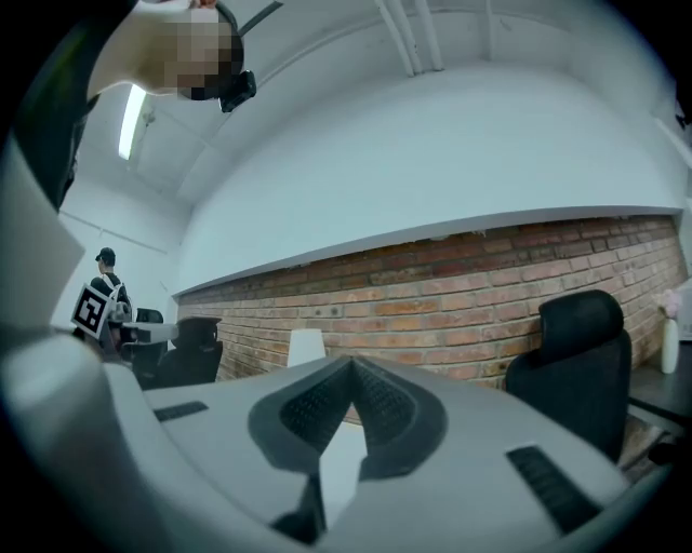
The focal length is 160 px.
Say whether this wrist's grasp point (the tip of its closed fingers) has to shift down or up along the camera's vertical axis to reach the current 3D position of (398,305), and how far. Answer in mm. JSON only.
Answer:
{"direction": "down", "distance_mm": 61}

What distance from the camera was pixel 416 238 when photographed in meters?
0.536

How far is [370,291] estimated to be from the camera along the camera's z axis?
632 mm

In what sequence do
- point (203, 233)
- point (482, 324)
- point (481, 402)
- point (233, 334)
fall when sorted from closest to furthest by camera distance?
point (481, 402) → point (482, 324) → point (233, 334) → point (203, 233)

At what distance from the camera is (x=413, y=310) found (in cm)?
54.7

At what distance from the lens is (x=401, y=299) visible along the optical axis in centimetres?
57.4

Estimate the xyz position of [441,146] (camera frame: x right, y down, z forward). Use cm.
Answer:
(35.9, -50.2, 49.5)

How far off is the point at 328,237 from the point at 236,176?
168.3cm

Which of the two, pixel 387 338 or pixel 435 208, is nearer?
pixel 435 208

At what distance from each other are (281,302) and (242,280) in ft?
1.547

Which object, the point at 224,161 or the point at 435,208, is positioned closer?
the point at 435,208

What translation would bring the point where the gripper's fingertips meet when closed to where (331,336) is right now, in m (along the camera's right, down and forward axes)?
(-0.072, 0.208, 0.545)

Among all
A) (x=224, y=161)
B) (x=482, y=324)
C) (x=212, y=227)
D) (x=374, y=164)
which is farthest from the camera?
(x=224, y=161)

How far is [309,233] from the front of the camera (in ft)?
2.145

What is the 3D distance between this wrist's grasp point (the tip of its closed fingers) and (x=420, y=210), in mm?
504

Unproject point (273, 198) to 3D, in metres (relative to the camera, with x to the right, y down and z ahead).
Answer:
(-0.465, -0.455, 0.875)

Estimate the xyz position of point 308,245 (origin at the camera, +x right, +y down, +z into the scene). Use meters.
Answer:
(-0.167, -0.113, 0.638)

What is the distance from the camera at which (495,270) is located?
45.4 cm

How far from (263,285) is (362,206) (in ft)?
2.425

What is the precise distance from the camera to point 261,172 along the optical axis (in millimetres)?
1099

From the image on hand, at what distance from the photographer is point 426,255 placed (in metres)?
0.572

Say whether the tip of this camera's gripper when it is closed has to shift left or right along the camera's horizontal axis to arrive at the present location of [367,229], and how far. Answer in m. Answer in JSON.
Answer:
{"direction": "right", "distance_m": 0.064}

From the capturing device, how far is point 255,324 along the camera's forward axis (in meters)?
0.873

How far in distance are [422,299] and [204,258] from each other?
174.5 cm

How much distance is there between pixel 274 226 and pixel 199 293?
4.912 ft

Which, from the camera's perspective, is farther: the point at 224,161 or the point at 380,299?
the point at 224,161

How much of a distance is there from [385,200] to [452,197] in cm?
22.4
